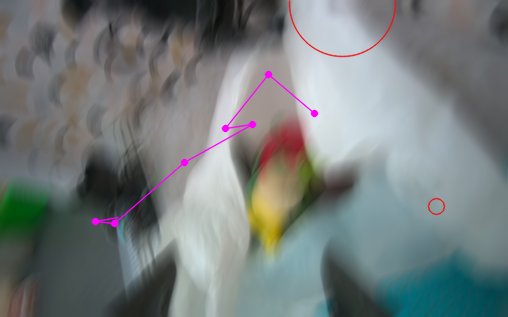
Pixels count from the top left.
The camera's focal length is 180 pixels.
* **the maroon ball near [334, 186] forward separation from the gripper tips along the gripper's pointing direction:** 9.9 cm
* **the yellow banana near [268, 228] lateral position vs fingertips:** right 2.6 cm
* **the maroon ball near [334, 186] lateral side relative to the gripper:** right
